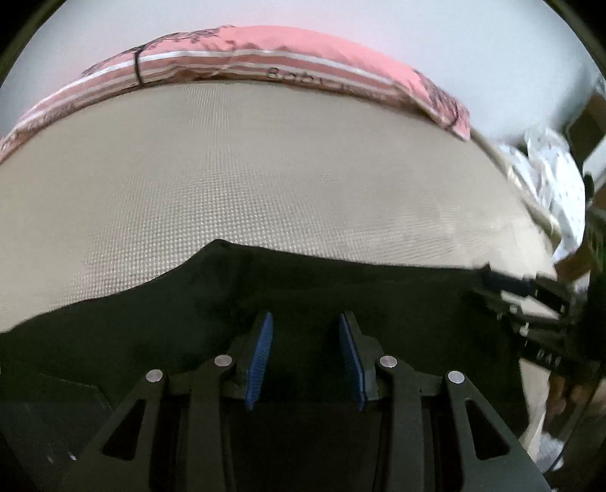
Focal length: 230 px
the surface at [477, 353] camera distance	14.4 cm
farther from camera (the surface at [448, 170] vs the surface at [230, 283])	the surface at [448, 170]
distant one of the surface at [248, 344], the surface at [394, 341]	the surface at [394, 341]
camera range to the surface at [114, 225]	12.4 cm
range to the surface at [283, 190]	17.4 cm
